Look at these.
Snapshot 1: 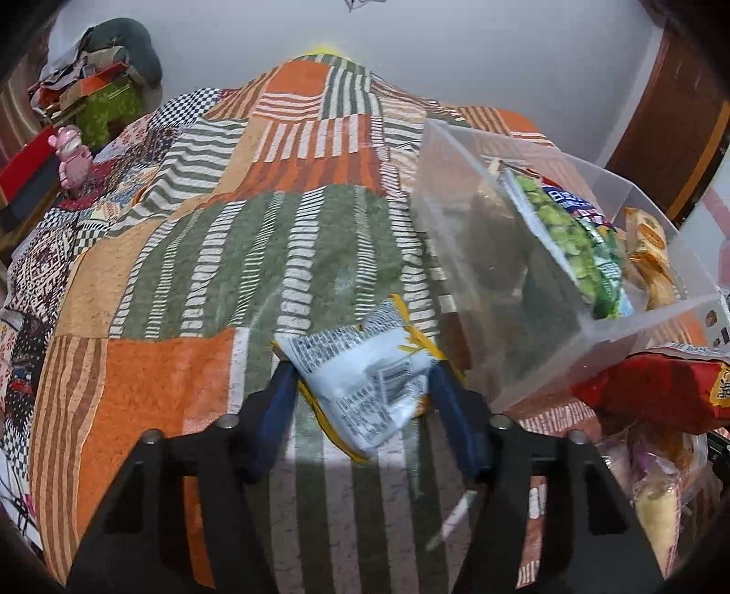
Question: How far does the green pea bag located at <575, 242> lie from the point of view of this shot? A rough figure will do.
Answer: About 7 cm

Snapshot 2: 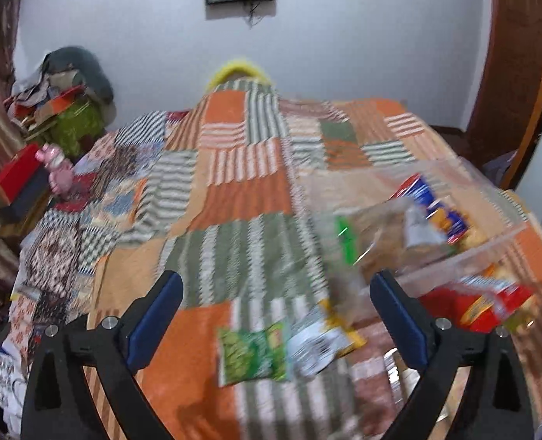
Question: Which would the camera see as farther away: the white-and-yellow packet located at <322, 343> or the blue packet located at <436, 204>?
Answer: The blue packet

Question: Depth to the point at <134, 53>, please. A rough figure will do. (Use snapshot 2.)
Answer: About 102 cm

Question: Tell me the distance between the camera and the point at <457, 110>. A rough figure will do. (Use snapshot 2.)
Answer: About 158 cm

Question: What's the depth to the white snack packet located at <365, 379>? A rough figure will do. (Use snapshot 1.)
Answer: About 11 cm

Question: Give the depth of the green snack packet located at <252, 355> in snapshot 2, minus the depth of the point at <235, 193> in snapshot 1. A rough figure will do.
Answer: -3 cm

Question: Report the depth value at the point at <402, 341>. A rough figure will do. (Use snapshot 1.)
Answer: About 12 cm

